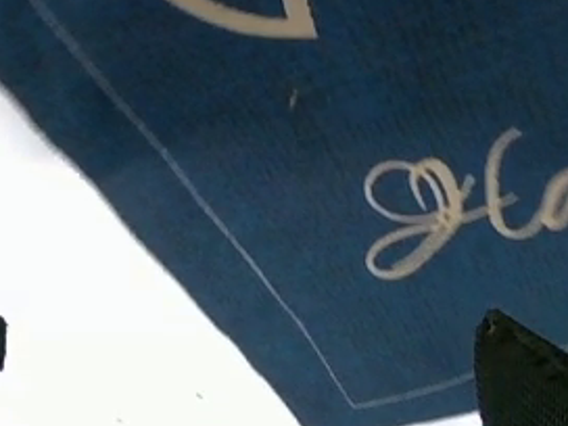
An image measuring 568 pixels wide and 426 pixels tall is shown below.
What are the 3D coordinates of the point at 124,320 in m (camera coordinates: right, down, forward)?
(-0.044, 0.030, 0.226)

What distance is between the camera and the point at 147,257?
206mm

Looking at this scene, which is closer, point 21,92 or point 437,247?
point 21,92

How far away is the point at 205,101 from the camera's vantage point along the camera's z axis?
0.17m

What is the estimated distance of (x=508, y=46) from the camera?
6.17 inches

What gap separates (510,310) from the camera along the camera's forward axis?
0.22 m

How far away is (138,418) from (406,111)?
150 millimetres

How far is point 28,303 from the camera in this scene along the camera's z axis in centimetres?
22.1

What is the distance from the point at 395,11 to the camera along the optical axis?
0.495 feet

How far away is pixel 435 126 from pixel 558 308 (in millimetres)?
74

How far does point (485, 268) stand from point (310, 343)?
0.05 metres

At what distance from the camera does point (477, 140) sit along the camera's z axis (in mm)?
175

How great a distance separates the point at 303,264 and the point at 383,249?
0.065 ft

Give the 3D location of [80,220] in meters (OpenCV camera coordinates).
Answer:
(-0.049, 0.002, 0.196)

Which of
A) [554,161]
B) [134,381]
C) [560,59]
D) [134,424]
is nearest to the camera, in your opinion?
[560,59]

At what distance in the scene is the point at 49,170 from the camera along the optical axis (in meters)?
0.18

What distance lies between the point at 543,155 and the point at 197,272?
0.09 metres

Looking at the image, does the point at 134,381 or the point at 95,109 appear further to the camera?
the point at 134,381

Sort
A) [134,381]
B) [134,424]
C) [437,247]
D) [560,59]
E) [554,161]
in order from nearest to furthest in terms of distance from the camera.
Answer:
1. [560,59]
2. [554,161]
3. [437,247]
4. [134,381]
5. [134,424]

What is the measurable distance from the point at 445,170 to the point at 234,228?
0.05 m

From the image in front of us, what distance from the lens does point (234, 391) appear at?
0.25m

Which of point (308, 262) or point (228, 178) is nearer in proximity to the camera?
point (228, 178)

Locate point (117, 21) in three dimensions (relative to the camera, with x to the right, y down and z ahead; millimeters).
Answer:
(-31, -35, 152)
